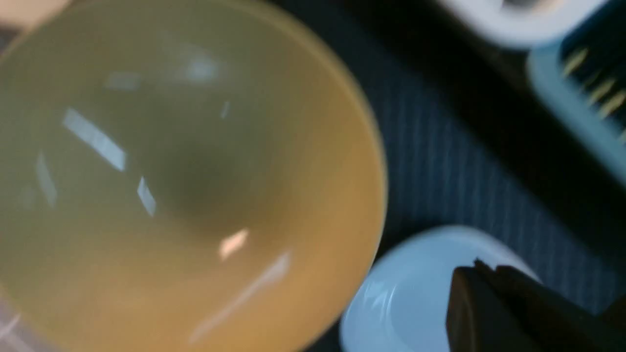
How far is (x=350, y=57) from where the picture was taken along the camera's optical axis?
12.04 inches

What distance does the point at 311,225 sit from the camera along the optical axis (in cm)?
28.6

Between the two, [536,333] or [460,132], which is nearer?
[536,333]

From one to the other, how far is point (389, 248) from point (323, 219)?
0.06 meters

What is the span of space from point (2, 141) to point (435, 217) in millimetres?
276

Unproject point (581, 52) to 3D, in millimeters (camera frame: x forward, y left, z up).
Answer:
(289, -168, 86)

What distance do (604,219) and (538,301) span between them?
26.7cm

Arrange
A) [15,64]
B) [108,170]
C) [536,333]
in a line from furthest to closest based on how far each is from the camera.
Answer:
1. [108,170]
2. [15,64]
3. [536,333]

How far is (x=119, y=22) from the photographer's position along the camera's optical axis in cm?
24.4

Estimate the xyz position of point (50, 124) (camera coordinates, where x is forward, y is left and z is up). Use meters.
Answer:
(0.274, 0.167, 0.037)

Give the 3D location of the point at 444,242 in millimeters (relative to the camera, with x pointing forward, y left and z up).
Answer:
(286, -79, -37)

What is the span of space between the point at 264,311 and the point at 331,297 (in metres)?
0.05

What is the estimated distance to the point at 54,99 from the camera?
0.27 metres

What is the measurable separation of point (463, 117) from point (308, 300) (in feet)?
0.54

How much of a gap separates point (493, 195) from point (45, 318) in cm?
29.3

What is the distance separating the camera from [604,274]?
0.31 metres

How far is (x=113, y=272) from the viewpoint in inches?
11.23

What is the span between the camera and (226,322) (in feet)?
0.89

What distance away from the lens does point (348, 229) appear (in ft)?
0.87

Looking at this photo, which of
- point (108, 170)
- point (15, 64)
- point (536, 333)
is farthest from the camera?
point (108, 170)

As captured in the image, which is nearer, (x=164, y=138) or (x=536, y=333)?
(x=536, y=333)

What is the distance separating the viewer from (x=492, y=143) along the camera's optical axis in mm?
309
